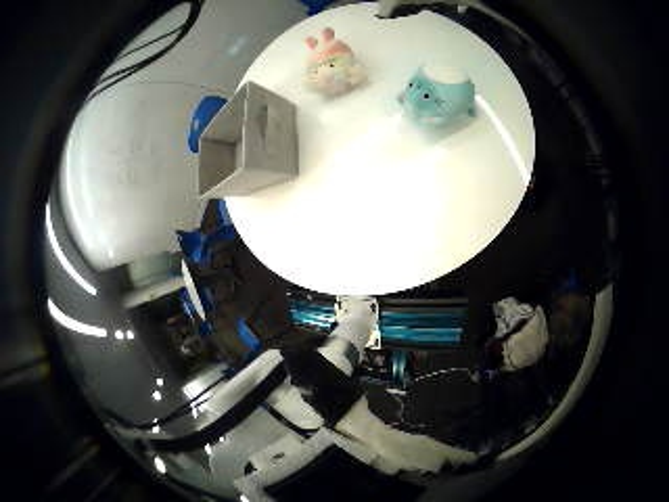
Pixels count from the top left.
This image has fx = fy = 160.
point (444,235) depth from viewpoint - 246 millimetres
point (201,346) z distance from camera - 4260 millimetres
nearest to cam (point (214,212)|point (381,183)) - Point (381,183)
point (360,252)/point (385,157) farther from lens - Point (360,252)
